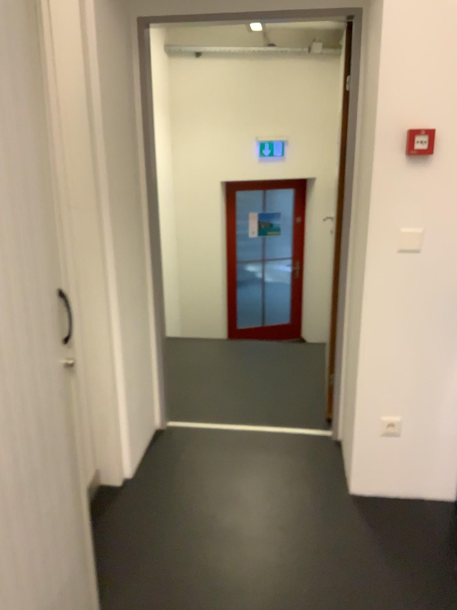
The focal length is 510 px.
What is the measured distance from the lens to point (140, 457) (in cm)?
254

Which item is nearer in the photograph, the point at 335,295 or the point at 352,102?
the point at 352,102

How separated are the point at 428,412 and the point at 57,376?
1.55 meters

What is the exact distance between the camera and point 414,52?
175 centimetres

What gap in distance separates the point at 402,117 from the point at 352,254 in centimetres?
68

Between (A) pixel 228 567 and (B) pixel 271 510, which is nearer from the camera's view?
(A) pixel 228 567

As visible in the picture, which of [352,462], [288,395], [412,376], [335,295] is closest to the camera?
[412,376]

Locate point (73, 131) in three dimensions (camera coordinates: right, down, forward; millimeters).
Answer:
(-565, -614, 1872)

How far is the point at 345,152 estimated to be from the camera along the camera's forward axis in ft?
7.54

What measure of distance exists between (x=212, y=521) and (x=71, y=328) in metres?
1.00

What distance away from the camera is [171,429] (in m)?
2.78

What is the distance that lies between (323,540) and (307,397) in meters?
1.17

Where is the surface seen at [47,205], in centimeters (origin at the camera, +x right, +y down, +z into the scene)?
(-43, -22, 122)

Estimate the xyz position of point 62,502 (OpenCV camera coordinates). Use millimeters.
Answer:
(-444, 548, 1365)

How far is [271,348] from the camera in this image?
3914mm

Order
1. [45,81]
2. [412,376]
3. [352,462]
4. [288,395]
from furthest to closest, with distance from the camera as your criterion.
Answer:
[288,395], [352,462], [412,376], [45,81]

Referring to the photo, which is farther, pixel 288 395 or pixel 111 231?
pixel 288 395

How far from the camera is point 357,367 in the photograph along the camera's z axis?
214cm

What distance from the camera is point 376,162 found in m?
1.87

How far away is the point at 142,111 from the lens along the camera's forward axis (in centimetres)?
221

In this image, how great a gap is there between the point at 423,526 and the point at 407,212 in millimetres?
1274

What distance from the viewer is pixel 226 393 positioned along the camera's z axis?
321 cm

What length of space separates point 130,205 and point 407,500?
5.88 ft
